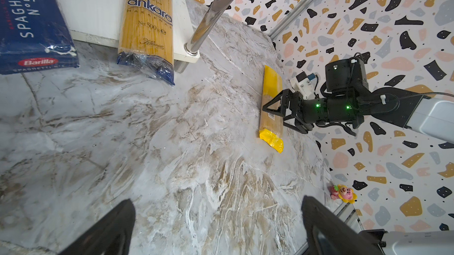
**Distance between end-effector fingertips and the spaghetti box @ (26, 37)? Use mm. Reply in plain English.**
It's 233 mm.

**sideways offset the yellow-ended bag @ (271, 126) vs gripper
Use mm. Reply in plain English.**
Approximately 155 mm to the right.

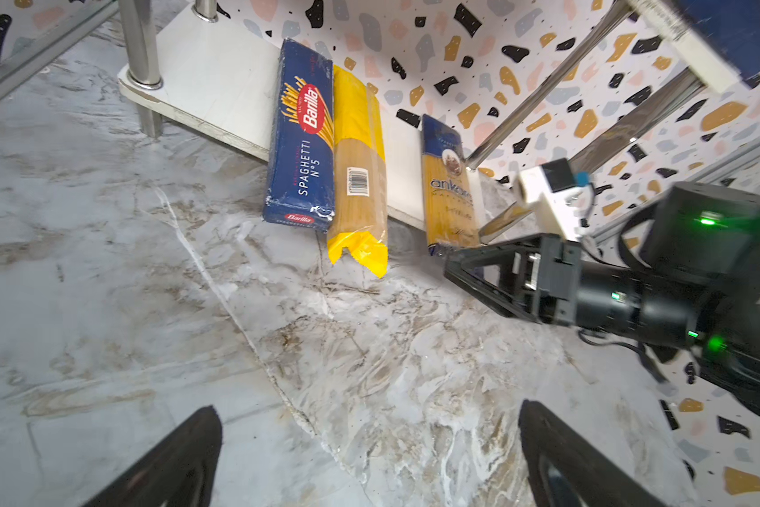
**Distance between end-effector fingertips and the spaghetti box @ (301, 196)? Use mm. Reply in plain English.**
It's 233 mm.

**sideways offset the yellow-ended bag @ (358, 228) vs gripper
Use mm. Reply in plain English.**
Approximately 11 mm to the left.

